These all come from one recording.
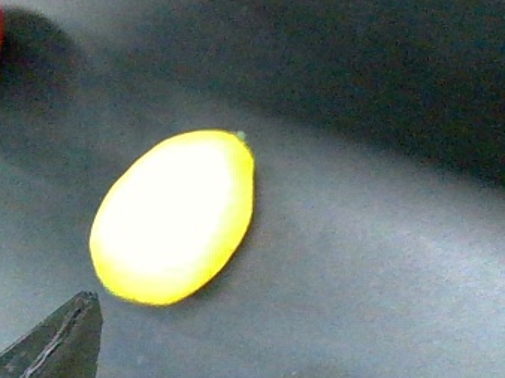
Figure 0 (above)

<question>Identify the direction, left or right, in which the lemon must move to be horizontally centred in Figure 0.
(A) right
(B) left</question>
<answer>(A) right</answer>
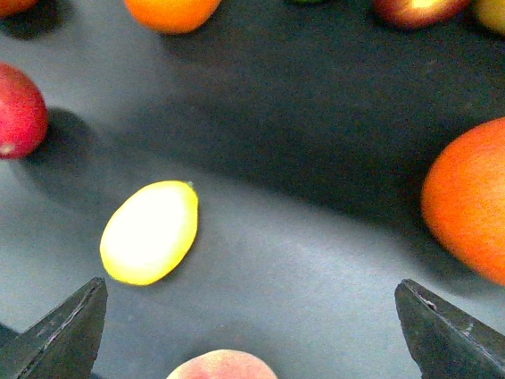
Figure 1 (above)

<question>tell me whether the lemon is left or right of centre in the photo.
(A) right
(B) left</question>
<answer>(B) left</answer>
